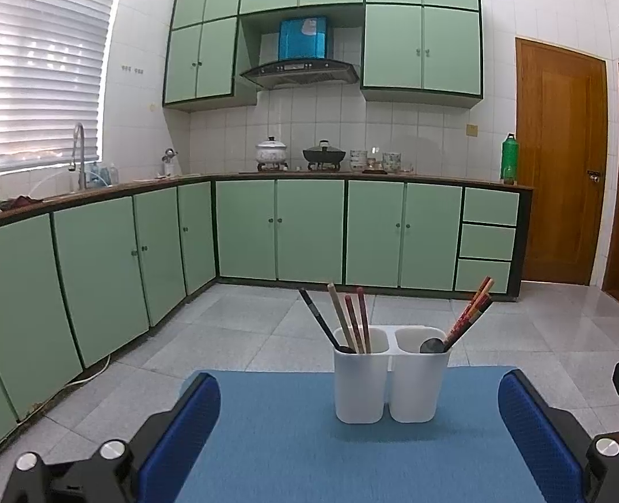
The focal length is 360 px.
estimated depth of pixel (497, 243):
2.00 m
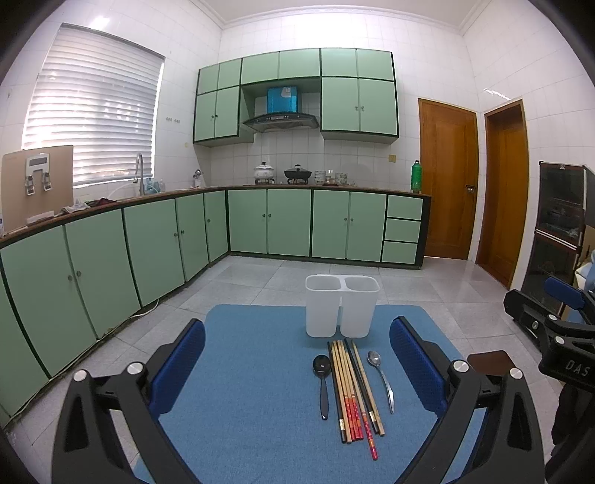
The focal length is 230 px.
estimated depth of pixel (370, 330):
0.49 m
